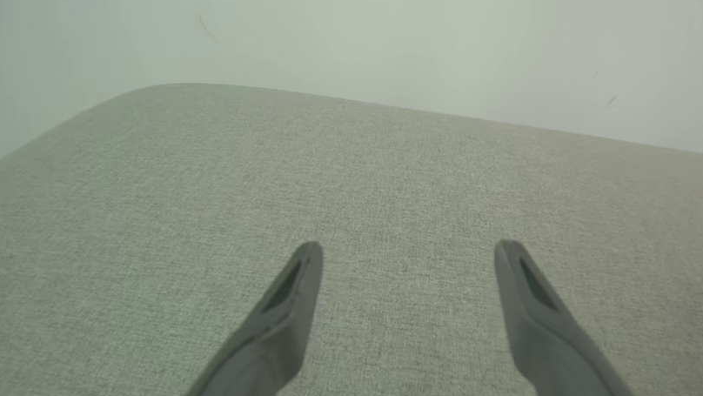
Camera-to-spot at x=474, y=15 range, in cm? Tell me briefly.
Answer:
Looks like 56.5 centimeters.
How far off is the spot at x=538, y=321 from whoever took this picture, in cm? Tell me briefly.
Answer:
Maybe 7.6 centimeters.
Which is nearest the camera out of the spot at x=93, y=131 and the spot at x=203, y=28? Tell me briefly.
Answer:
the spot at x=93, y=131
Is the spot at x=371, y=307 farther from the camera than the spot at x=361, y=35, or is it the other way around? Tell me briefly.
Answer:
The spot at x=361, y=35.
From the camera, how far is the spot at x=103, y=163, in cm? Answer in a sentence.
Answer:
Its depth is about 33.3 centimeters.
